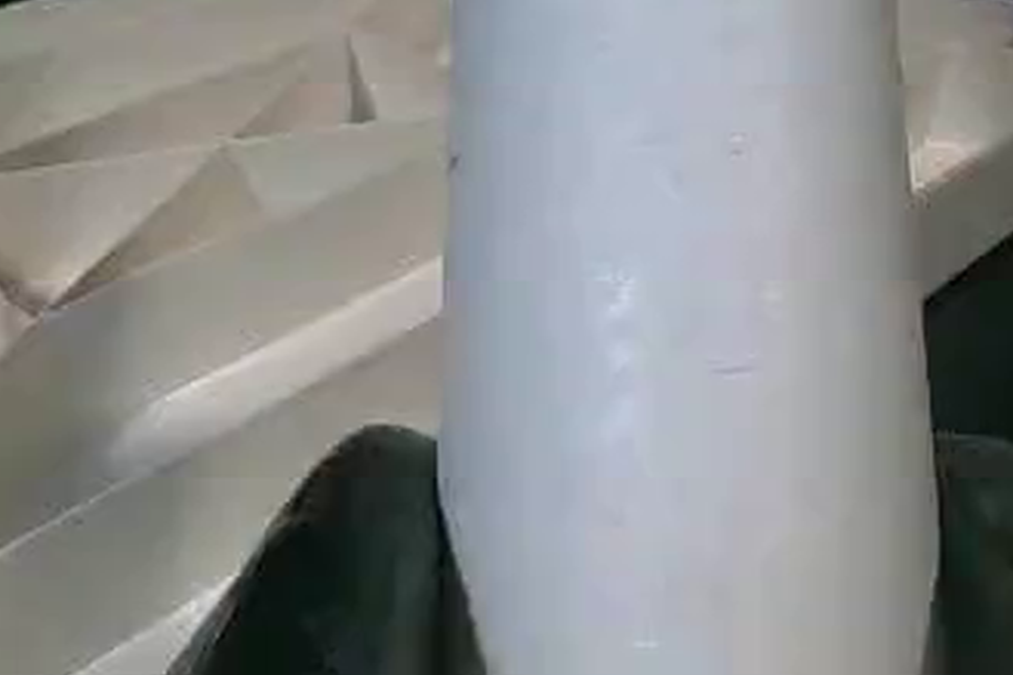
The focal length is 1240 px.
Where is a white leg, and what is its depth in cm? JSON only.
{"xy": [691, 457], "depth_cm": 8.5}
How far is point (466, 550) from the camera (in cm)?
9.3
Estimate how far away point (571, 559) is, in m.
0.09
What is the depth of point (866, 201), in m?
0.09
